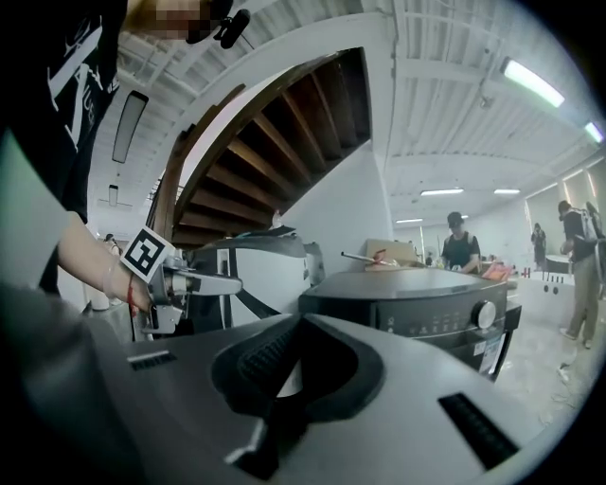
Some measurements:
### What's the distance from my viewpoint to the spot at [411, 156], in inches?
77.5 inches.

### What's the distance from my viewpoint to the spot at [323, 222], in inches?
72.3 inches.

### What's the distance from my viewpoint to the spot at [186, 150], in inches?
38.2 inches.

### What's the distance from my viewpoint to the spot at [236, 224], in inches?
67.9 inches.

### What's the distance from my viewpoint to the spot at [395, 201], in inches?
144.5 inches.

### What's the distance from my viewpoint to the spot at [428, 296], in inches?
9.8 inches.

